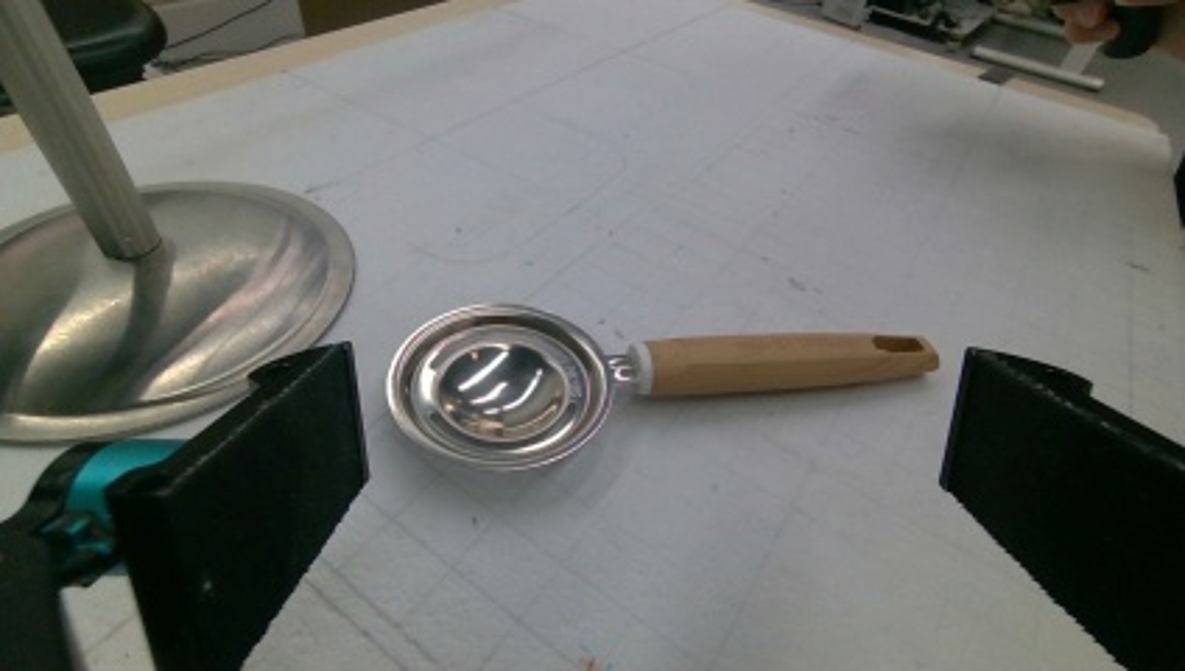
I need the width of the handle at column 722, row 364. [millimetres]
Approximately 19 mm
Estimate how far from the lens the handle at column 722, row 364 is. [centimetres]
Approximately 21.1 cm
